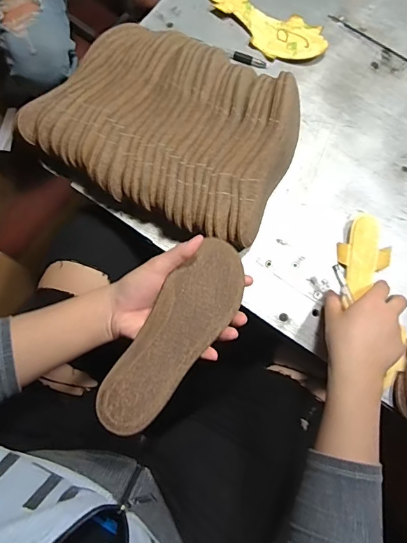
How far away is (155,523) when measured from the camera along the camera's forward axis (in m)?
0.433

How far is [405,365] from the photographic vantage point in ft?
1.667

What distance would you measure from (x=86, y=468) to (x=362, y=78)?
2.083 feet

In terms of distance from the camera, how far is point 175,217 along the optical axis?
497 millimetres

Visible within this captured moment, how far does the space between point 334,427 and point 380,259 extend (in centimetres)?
24.1

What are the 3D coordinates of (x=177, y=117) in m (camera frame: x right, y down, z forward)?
(-0.033, -0.194, 0.512)

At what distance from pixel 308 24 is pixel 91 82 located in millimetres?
342

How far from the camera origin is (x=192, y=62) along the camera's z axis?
0.512 m

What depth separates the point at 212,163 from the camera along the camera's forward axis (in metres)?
0.507

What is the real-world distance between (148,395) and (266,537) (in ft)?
0.960

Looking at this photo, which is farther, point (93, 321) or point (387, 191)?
point (387, 191)

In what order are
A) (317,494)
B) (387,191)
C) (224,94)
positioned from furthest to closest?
(387,191) > (224,94) > (317,494)

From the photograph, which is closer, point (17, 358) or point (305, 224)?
point (17, 358)

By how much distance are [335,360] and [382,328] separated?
5.8cm

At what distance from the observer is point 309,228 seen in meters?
0.552

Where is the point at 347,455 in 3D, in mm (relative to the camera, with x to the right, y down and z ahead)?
(135, 172, 394)

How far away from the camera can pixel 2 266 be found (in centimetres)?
73.0

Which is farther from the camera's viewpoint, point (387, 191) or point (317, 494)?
point (387, 191)

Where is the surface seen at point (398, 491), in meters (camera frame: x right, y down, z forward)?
(0.416, 0.468, 0.901)

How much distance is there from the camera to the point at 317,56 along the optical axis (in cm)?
60.8

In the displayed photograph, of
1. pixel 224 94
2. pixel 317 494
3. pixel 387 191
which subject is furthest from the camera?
pixel 387 191

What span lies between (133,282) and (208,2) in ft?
1.564

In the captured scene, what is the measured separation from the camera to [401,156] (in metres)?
0.586
